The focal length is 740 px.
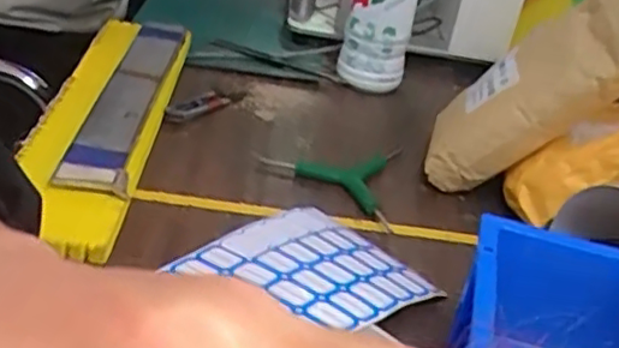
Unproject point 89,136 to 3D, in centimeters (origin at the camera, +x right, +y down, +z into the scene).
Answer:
(-16.0, -2.8, 54.3)

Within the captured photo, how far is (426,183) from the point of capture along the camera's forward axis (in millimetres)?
587

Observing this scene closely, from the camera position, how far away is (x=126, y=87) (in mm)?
594

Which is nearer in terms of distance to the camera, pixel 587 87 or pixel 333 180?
pixel 587 87

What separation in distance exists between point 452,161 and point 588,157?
100 millimetres

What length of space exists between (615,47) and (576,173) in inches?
3.73

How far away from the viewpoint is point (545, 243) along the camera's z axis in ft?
1.347

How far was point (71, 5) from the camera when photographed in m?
0.871

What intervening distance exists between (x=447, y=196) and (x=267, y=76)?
23.6 centimetres

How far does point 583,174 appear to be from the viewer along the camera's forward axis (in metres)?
0.529

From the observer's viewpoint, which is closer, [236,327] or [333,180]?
[236,327]

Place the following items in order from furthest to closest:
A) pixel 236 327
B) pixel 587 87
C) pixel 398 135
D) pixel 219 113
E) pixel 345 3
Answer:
pixel 345 3 > pixel 398 135 > pixel 219 113 > pixel 587 87 > pixel 236 327

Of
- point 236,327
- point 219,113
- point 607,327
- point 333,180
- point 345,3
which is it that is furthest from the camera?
point 345,3

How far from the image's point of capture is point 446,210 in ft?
1.956

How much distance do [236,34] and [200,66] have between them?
0.111 metres

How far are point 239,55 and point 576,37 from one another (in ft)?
1.103

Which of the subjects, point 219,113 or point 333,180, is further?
point 219,113

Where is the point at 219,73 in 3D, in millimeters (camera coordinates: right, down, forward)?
(-88, -98, 722)

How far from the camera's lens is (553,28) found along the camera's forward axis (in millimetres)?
591

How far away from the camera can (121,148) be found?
53.5 centimetres

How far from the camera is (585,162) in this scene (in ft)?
1.719

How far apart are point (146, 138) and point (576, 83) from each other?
1.005 feet

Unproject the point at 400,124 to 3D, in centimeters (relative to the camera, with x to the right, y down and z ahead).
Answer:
(9.0, -4.9, 72.4)
